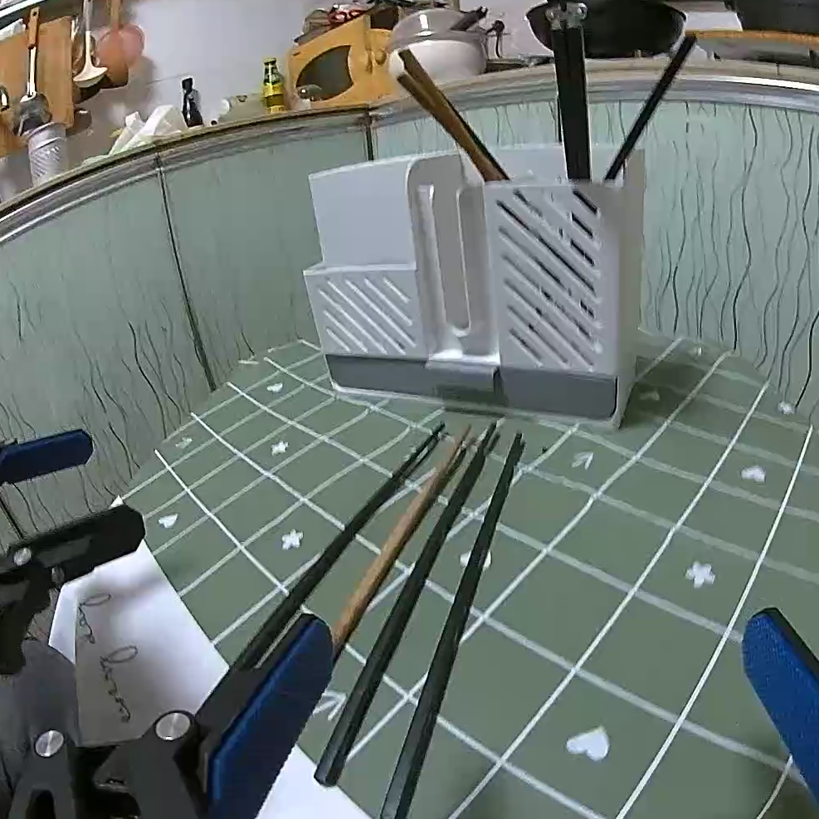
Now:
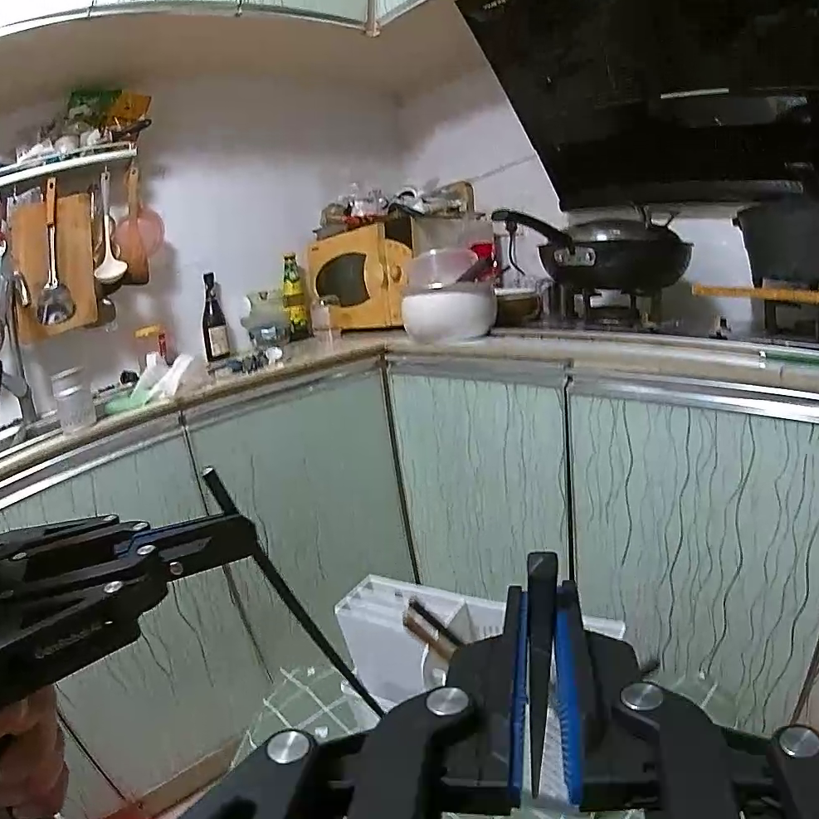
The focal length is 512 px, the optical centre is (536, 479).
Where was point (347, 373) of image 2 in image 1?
[329, 125]
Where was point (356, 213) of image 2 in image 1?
[341, 11]
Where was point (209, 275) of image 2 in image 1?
[188, 81]
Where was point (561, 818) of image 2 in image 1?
[576, 424]
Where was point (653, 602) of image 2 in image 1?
[656, 314]
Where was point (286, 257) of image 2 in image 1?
[267, 63]
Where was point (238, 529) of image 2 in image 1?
moved
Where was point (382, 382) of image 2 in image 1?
[365, 136]
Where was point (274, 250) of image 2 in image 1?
[255, 61]
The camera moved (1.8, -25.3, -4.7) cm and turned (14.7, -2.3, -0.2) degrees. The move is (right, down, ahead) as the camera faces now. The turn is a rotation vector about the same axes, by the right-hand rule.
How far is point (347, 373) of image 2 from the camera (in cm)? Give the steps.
Match in image 1: (329, 125)
Lens distortion: too large to triangulate
Estimated depth ≈ 95.3 cm
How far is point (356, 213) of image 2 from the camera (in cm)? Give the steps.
Match in image 1: (341, 11)
Lens distortion: too large to triangulate
Estimated depth ≈ 116.4 cm
